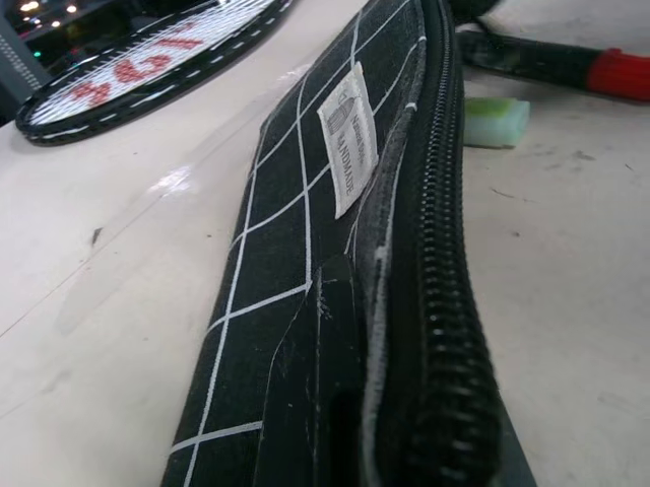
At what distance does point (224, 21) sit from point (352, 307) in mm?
482

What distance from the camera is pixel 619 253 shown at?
0.13 meters

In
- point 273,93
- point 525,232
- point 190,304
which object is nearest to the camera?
point 525,232

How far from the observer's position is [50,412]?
0.15m

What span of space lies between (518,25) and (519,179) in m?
0.16

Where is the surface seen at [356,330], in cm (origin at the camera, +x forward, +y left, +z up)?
(6.9, -0.5, -1.5)

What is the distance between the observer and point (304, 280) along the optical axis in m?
0.14

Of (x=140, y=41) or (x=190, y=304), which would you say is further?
(x=140, y=41)

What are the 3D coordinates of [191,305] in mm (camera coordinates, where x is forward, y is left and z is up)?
(170, 57, -26)

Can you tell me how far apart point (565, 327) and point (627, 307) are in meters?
0.02

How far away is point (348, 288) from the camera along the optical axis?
0.255 feet

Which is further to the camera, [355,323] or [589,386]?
[589,386]

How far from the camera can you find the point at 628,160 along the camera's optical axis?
0.508ft

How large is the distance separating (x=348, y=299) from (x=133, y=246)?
180 millimetres

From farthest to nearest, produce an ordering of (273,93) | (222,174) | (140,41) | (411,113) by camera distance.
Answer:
(140,41) > (273,93) > (222,174) > (411,113)

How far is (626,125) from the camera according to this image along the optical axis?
16.9 cm

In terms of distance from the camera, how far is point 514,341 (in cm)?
11.9

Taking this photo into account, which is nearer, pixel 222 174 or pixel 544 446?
pixel 544 446

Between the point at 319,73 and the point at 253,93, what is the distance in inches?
4.99

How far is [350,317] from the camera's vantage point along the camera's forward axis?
71 mm

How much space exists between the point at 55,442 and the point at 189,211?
4.89 inches

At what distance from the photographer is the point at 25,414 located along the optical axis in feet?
0.50

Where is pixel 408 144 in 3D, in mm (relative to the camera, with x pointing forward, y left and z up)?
(87, -18, 22)
